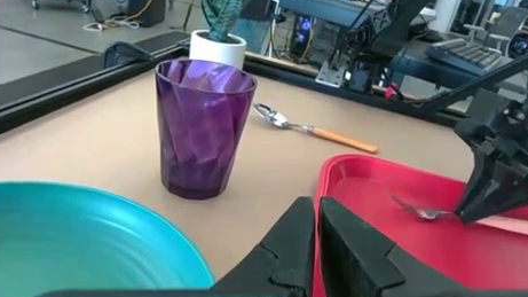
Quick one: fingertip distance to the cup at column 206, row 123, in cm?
23.7 cm.

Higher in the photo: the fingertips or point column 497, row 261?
The fingertips.

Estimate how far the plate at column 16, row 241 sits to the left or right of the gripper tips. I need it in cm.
Left by 20.1 cm.

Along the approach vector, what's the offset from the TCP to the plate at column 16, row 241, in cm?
12.7 cm.

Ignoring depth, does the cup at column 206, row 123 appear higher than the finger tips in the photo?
Yes.

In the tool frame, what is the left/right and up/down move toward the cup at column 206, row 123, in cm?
Left by 7.9 cm / down by 3.7 cm.

